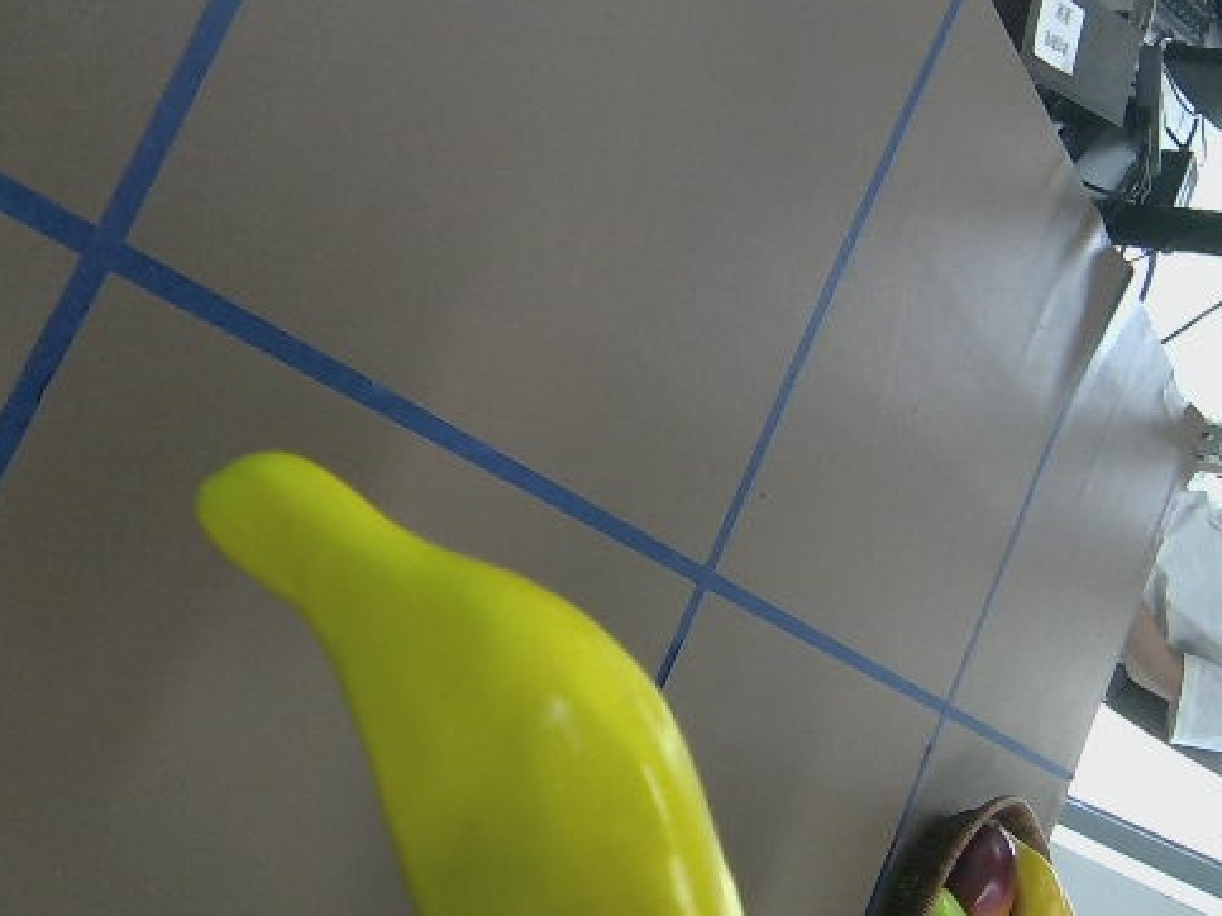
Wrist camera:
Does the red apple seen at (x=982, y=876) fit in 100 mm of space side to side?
Yes
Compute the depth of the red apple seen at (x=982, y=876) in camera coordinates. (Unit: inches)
Around 36.3 in
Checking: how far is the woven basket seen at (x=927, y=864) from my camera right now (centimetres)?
Around 91.4 cm
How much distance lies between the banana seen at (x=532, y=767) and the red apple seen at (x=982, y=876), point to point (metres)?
Around 0.959 m
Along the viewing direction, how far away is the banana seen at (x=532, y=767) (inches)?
Around 4.2 in
